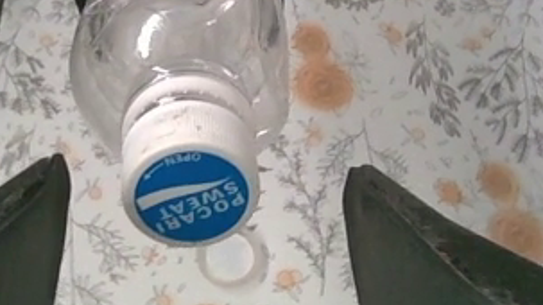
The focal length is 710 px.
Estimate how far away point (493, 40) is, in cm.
56.8
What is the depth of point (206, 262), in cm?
46.2
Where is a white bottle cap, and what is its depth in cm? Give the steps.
Location: (192, 189)
Opposite edges: (190, 76), (190, 244)
Span in the image = 244 - 76 = 168 px
Actual span ≈ 3.7 cm
Distance from the camera = focal length × actual span / span in the image = 710 × 3.7 / 168 = 15.6 cm
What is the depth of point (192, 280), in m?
0.46
